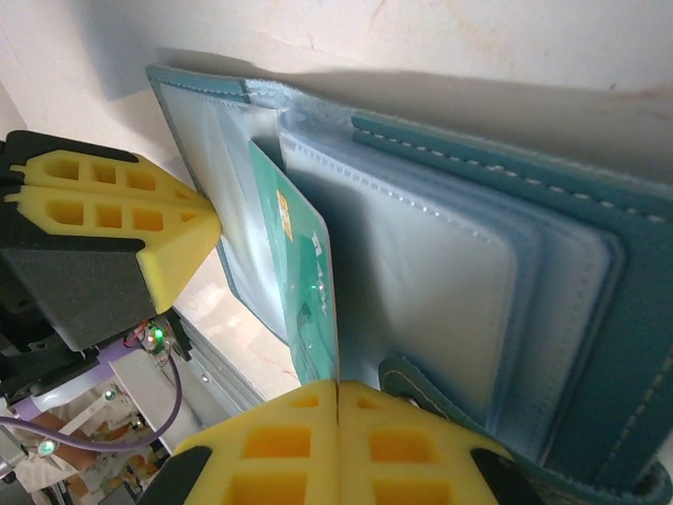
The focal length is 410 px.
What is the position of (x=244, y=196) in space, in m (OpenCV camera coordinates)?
(-0.028, -0.017, 0.127)

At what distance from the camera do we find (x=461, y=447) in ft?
0.208

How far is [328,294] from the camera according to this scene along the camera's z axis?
8.4 cm

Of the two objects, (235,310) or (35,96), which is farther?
(35,96)

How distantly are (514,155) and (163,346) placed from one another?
0.451 m

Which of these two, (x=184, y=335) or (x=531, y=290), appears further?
(x=184, y=335)

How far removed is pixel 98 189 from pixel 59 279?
0.105 ft

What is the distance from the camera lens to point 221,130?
120 mm

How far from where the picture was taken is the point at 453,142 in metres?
0.063

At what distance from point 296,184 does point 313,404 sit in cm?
4.6

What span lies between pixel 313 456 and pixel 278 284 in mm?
81

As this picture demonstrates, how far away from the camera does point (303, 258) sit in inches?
3.64

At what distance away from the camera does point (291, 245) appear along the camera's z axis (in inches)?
3.83

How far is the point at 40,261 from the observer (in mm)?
115

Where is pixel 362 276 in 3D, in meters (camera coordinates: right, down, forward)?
(0.006, 0.005, 0.087)

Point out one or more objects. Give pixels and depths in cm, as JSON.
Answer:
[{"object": "gold chip", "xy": [285, 215], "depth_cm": 9.6}]

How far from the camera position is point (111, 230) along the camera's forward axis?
0.128 m

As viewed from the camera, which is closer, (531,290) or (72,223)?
(531,290)
